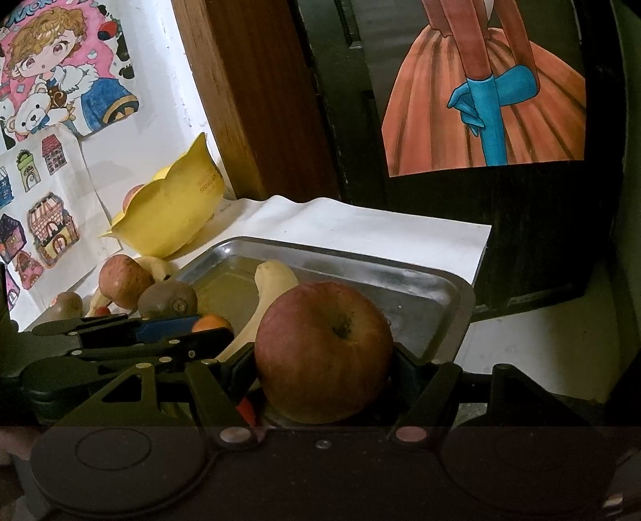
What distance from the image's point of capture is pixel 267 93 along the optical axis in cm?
45.5

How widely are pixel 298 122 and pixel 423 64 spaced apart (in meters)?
0.30

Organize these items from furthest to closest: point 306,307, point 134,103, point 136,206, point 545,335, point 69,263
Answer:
point 545,335 > point 134,103 > point 69,263 > point 136,206 > point 306,307

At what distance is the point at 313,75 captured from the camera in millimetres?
524

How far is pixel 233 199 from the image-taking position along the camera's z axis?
1.775ft

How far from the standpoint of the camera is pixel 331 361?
0.11 meters

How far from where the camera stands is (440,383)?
80 millimetres

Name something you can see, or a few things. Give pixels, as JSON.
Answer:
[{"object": "banana", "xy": [273, 288]}]

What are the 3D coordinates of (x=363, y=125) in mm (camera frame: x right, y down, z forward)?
(86, -325, 584)

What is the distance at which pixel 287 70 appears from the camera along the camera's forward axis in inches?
18.62

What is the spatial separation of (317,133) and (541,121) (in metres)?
0.56

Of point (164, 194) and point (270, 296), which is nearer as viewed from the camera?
point (270, 296)

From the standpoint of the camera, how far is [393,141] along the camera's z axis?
601 mm

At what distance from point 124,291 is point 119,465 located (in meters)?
0.31

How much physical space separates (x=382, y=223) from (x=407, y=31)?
0.47 meters

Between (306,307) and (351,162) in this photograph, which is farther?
(351,162)

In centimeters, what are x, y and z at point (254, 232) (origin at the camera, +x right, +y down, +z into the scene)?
(-8.9, -5.8, 38.0)

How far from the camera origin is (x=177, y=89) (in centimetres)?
43.5
